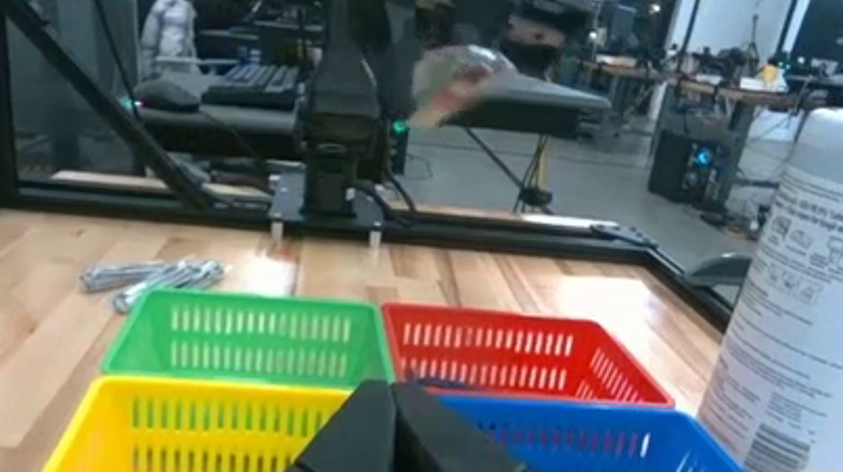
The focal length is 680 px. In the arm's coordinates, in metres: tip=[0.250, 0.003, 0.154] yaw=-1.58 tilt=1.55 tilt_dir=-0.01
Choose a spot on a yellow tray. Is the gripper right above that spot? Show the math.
Yellow tray: pixel (176, 445)
Where the gripper would land: below the image
Offset right in the image: about -0.078 m
Offset up in the image: about 0.193 m
Image right, in the arm's axes = (cos(yaw), sin(yaw)) = (cos(-1.58), sin(-1.58)) = (-0.009, -1.000)
Image up, in the arm's axes = (-sin(yaw), cos(yaw)) = (1.000, -0.009)
Move = offset right * image right + offset up * image up = -0.078 * (-0.009, -1.000) + 0.193 * (1.000, -0.009) = (0.194, 0.076) m
Goal = tip + move = (0.250, 0.003) + (0.194, 0.076) = (0.444, 0.079) m
Distance to move = sqrt(0.194^2 + 0.076^2) = 0.208 m
Lined up (within 0.02 m)? 0.208 >= 0.02, so no
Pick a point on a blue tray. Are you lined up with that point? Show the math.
Blue tray: pixel (630, 460)
Where the gripper would land: below the image
Offset right in the image: about 0.160 m
Offset up in the image: about 0.204 m
Image right, in the arm's axes = (cos(yaw), sin(yaw)) = (cos(-1.58), sin(-1.58)) = (-0.009, -1.000)
Image up, in the arm's axes = (-sin(yaw), cos(yaw)) = (1.000, -0.009)
Move = offset right * image right + offset up * image up = 0.160 * (-0.009, -1.000) + 0.204 * (1.000, -0.009) = (0.203, -0.162) m
Goal = tip + move = (0.250, 0.003) + (0.203, -0.162) = (0.453, -0.159) m
Distance to move = sqrt(0.203^2 + (-0.162)^2) = 0.260 m
Lined up (within 0.02 m)? 0.260 >= 0.02, so no
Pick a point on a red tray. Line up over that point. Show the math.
Red tray: pixel (482, 351)
Where the gripper would land: below the image
Offset right in the image: about 0.102 m
Offset up in the image: about 0.317 m
Image right, in the arm's axes = (cos(yaw), sin(yaw)) = (cos(-1.58), sin(-1.58)) = (-0.009, -1.000)
Image up, in the arm's axes = (-sin(yaw), cos(yaw)) = (1.000, -0.009)
Move = offset right * image right + offset up * image up = 0.102 * (-0.009, -1.000) + 0.317 * (1.000, -0.009) = (0.316, -0.105) m
Goal = tip + move = (0.250, 0.003) + (0.316, -0.105) = (0.566, -0.102) m
Distance to move = sqrt(0.316^2 + (-0.105)^2) = 0.333 m
Lined up already (within 0.02 m)? 0.333 >= 0.02, so no
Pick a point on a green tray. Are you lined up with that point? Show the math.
Green tray: pixel (199, 335)
Where the gripper would land: below the image
Offset right in the image: about -0.087 m
Offset up in the image: about 0.308 m
Image right, in the arm's axes = (cos(yaw), sin(yaw)) = (cos(-1.58), sin(-1.58)) = (-0.009, -1.000)
Image up, in the arm's axes = (-sin(yaw), cos(yaw)) = (1.000, -0.009)
Move = offset right * image right + offset up * image up = -0.087 * (-0.009, -1.000) + 0.308 * (1.000, -0.009) = (0.309, 0.084) m
Goal = tip + move = (0.250, 0.003) + (0.309, 0.084) = (0.559, 0.087) m
Distance to move = sqrt(0.309^2 + 0.084^2) = 0.320 m
Lined up (within 0.02 m)? 0.320 >= 0.02, so no
